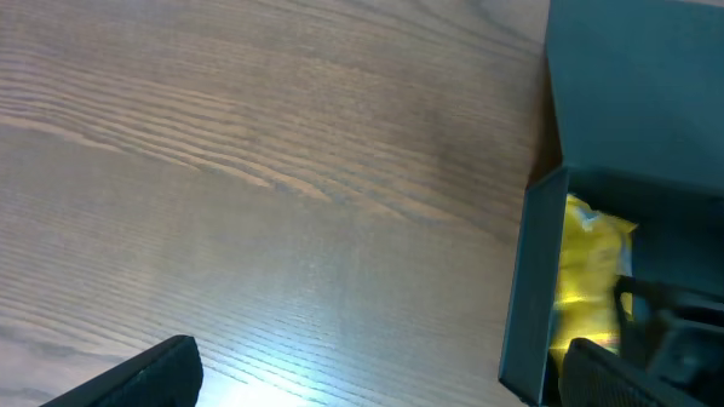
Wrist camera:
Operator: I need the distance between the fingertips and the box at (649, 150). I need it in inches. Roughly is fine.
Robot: roughly 13 in
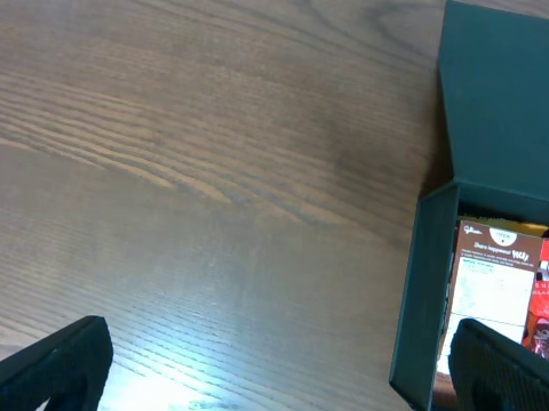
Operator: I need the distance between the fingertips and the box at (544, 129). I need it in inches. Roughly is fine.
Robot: roughly 15 in
